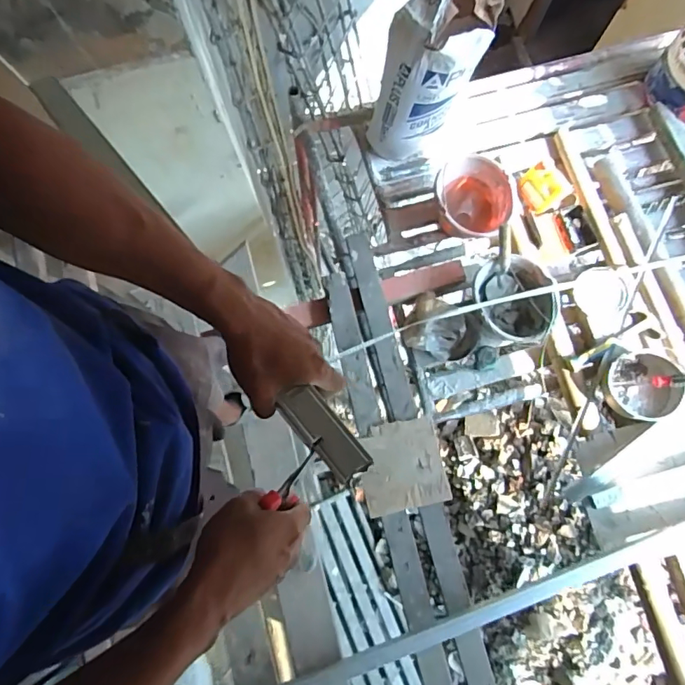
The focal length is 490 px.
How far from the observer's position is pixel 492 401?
1446mm

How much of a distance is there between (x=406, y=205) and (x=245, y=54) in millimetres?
642

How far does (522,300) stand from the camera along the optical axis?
140.8cm

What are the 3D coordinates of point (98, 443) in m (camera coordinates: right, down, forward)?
(-0.159, 0.065, 0.317)

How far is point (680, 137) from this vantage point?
5.264ft

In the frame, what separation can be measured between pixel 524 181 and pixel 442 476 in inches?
37.05

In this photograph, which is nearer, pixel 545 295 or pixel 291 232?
pixel 545 295

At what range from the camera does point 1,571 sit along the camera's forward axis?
0.828 feet

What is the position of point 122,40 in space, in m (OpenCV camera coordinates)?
(-0.432, -0.593, 0.954)

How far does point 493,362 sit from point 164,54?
113.3 cm

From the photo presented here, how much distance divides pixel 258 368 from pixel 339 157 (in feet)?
6.33

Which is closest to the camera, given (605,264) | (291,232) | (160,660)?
(160,660)

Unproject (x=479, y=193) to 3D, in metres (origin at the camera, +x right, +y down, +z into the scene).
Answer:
(0.436, -0.474, 1.549)

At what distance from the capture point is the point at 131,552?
0.38 metres

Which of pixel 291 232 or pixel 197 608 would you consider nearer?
pixel 197 608

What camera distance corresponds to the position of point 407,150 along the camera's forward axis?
1.62 m

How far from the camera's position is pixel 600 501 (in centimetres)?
129.1

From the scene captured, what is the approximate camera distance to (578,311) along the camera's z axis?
1450mm

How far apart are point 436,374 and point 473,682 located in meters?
0.79

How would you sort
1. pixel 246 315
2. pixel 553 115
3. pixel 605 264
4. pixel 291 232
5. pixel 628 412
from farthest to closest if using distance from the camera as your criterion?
1. pixel 291 232
2. pixel 553 115
3. pixel 605 264
4. pixel 628 412
5. pixel 246 315

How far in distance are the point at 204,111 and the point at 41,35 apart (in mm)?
369

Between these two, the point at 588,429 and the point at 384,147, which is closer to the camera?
the point at 588,429

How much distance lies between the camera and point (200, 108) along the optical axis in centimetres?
118.1
